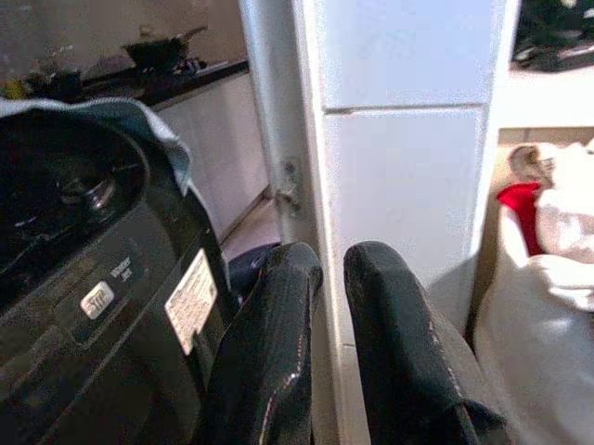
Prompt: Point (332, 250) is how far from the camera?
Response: I'd say 39.1 cm.

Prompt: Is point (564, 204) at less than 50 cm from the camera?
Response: yes

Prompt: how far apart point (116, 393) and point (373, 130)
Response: It comes to 26.0 cm.

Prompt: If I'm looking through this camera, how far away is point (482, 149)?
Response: Roughly 29.7 cm.

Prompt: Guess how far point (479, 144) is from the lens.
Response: Approximately 29.5 cm.

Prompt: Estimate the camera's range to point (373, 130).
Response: About 31.2 cm.

